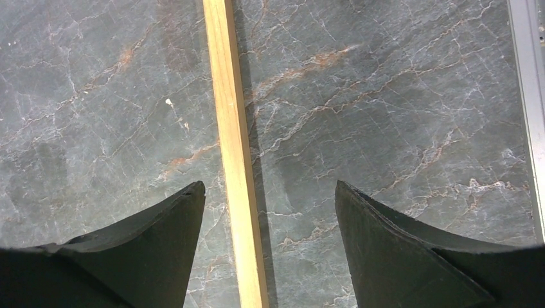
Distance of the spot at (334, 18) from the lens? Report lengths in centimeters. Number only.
18.5

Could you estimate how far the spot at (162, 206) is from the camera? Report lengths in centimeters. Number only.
10.5

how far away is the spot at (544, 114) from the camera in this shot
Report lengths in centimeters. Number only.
15.8

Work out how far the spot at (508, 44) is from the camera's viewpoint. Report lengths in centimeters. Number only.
16.1

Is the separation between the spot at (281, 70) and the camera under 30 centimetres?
yep

